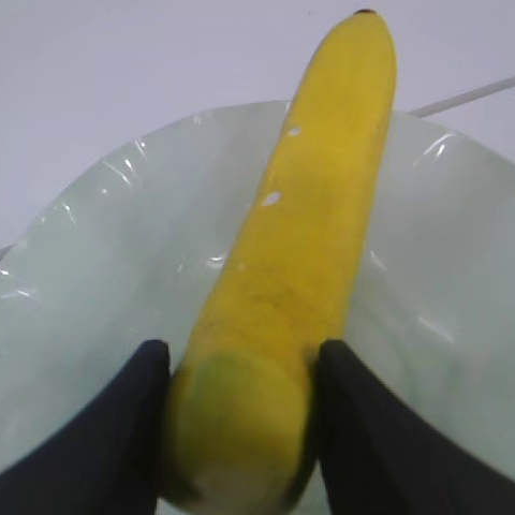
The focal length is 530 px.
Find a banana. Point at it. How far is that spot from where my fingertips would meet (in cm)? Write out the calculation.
Where the fingertips would meet: pixel (243, 378), depth ≈ 12.0 cm
Banana: pixel (238, 456), depth ≈ 8.9 cm
Forward = object depth - fingertip depth = 8.9 - 12.0 = -3.1 cm
Right of the fingertips ≈ -0.1 cm
Down from the fingertips ≈ 0.5 cm
Straight-line distance = √(forward² + right² + down²) = √((-3.1)² + (-0.1)² + 0.5²) = 3.1 cm
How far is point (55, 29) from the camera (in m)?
0.357
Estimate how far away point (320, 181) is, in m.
0.140
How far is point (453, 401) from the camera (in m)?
0.205
